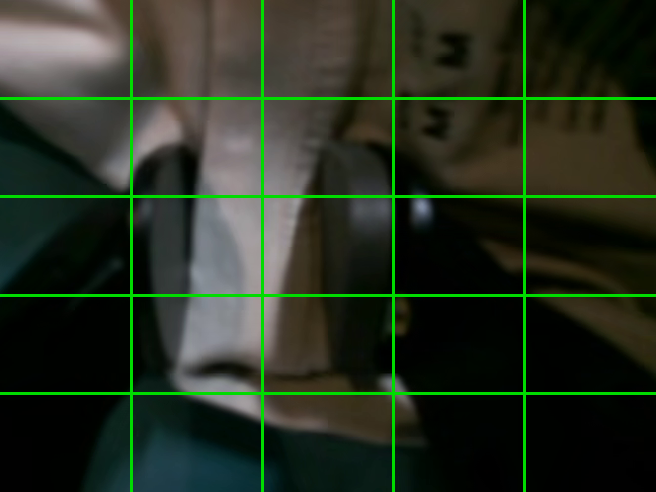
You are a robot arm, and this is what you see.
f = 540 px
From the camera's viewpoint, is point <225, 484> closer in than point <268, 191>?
Nope.
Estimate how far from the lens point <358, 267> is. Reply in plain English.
It's roughly 8.7 cm from the lens.
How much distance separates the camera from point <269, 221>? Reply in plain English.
10.1 cm from the camera.
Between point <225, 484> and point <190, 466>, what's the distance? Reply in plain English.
I'd say 1.0 cm.
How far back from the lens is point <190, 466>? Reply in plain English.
The camera is 13.3 cm from point <190, 466>.
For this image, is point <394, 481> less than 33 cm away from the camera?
Yep.
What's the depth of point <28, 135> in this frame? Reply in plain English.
Roughly 11.6 cm from the viewpoint.
